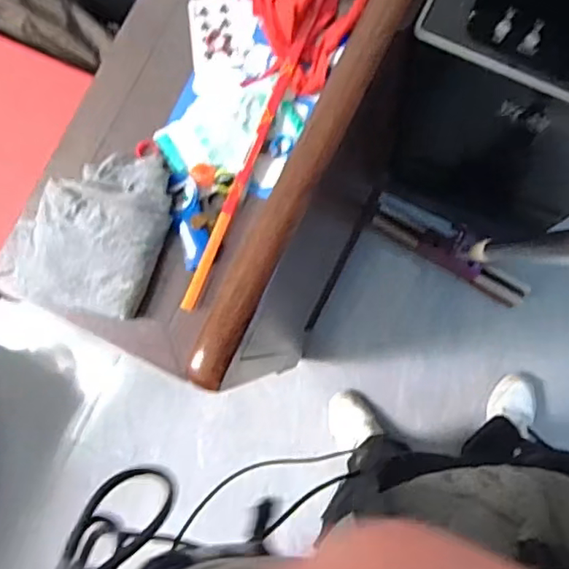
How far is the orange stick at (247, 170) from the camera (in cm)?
60.8
